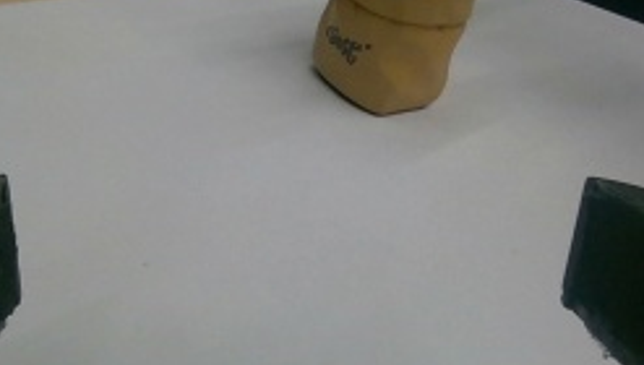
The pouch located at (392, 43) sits 12.3 in from the camera.
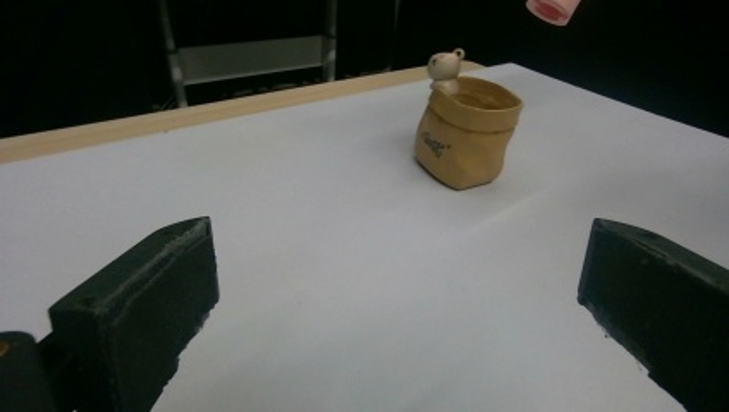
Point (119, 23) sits 45.8 in from the camera.
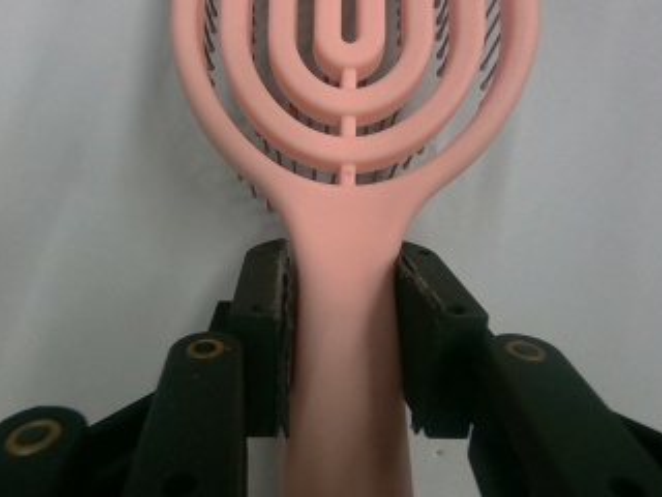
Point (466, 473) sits 4.3 in from the camera.
